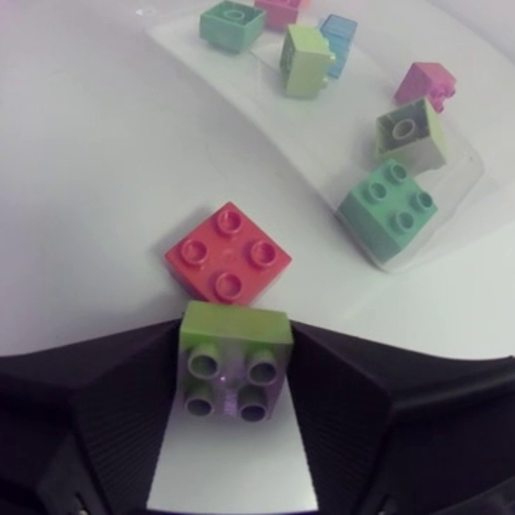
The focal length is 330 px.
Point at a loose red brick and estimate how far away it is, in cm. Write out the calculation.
Location: (228, 253)
Edges: (193, 229), (258, 294)
Apparent size = √((258 − 193)² + (294 − 229)²) = 92 px
Real size ≈ 3.1 cm
Distance from the camera = focal length × real size / apparent size = 330 × 3.1 / 92 = 11.1 cm
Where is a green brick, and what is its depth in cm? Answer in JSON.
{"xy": [391, 208], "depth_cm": 11.9}
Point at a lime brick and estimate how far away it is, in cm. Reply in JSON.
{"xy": [235, 365], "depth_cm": 11.0}
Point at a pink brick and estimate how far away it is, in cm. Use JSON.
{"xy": [424, 82], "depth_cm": 15.2}
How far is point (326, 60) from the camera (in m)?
0.148
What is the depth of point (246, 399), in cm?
10.7
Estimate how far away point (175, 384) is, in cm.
11.4
